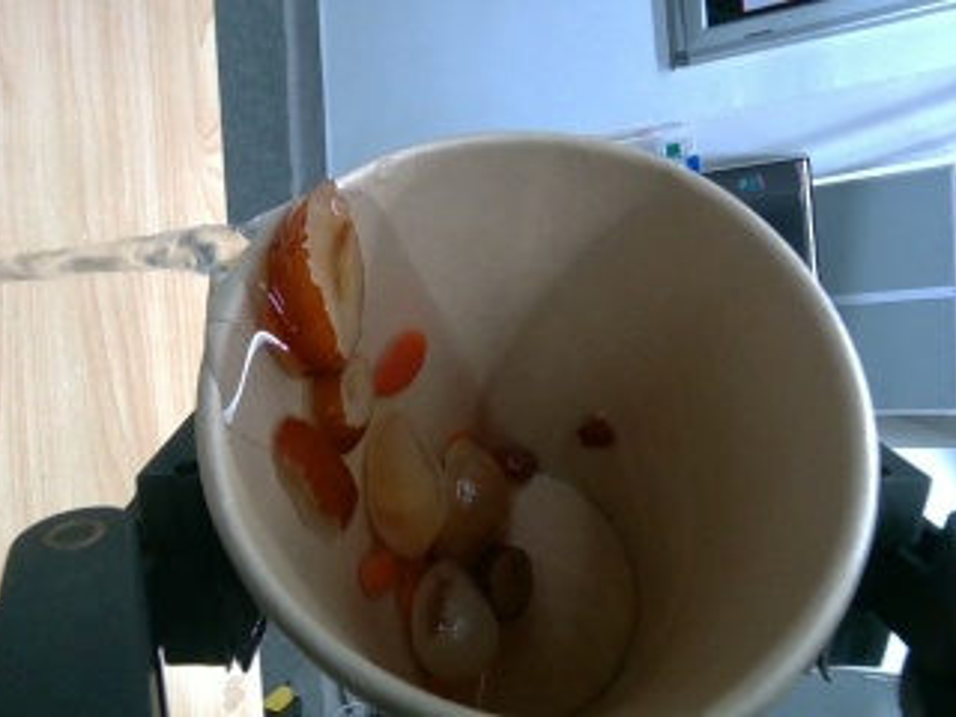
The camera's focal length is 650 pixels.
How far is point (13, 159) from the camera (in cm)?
34.1
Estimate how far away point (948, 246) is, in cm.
170.6
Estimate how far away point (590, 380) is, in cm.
12.2
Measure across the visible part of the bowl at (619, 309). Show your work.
Real span ~ 7.1 cm
Edges: (198, 424), (870, 424)
Span in the image = 870 - 198 = 672 px
